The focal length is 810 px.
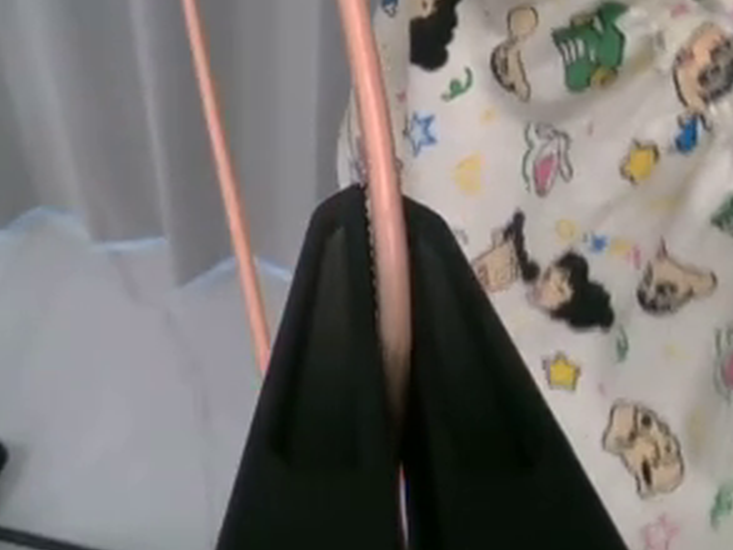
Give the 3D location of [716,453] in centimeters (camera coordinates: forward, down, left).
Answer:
(41.2, 8.7, -17.0)

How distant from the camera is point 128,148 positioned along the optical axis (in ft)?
4.40

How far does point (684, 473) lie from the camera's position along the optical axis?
439 mm

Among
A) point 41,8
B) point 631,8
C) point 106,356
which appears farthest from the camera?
point 106,356

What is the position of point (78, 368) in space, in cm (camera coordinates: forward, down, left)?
(132.4, 15.7, 48.3)

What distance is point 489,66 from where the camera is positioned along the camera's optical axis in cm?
45.7

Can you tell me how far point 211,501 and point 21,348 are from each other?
1.431ft

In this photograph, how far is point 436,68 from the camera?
48.5cm

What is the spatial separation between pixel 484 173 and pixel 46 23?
89.3 cm

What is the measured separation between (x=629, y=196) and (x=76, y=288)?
1.22m

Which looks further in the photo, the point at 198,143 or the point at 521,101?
the point at 198,143

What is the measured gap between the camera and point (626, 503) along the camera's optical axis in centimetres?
46.4

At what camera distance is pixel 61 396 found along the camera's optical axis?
4.222 ft

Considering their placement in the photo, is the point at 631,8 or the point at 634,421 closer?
the point at 631,8

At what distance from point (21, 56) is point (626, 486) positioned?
1.13 metres

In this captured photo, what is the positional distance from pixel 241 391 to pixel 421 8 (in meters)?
0.94

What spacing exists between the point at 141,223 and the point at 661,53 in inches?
49.22

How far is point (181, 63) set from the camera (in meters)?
1.12

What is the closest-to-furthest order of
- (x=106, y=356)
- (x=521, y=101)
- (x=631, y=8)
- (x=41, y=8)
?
1. (x=631, y=8)
2. (x=521, y=101)
3. (x=41, y=8)
4. (x=106, y=356)

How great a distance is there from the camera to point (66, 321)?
4.519ft

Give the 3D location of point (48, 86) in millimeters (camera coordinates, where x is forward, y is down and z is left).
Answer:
(1224, -297, 502)

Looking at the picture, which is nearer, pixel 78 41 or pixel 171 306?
pixel 78 41

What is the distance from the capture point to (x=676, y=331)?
400 millimetres
